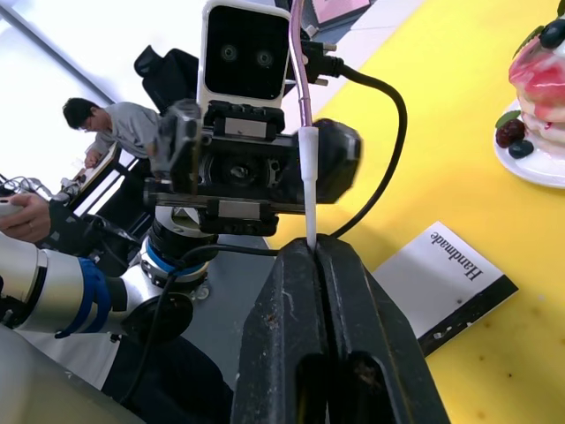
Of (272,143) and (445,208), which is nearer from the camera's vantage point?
(272,143)

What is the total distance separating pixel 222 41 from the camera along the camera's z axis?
0.164 metres

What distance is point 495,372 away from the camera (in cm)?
17.8

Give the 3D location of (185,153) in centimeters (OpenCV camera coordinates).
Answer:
(-3.5, -2.0, 12.3)

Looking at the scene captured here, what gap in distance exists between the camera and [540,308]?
182 mm

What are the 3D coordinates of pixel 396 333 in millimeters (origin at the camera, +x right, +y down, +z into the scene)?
(21, 23, 64)

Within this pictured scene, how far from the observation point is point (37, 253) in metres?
0.283

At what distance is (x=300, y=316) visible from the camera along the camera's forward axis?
0.205ft

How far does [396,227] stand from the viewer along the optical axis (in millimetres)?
283

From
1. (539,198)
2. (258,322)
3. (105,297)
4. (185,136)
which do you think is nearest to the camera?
(258,322)

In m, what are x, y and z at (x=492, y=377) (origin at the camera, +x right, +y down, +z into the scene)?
(0.108, 0.087, 0.177)

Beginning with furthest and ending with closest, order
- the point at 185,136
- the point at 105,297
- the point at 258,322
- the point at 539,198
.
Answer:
the point at 105,297
the point at 539,198
the point at 185,136
the point at 258,322

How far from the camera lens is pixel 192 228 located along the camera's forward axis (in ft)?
1.004

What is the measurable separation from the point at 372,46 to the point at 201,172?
513 mm

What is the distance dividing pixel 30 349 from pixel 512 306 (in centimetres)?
33.3

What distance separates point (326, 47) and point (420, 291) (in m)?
0.162

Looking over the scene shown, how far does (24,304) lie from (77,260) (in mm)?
58

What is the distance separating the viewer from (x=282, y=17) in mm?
161

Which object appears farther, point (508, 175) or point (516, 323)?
point (508, 175)

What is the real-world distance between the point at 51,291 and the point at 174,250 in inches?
3.99

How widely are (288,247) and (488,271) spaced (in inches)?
6.80

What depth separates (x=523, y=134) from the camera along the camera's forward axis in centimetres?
23.8

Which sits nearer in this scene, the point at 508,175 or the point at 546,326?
the point at 546,326
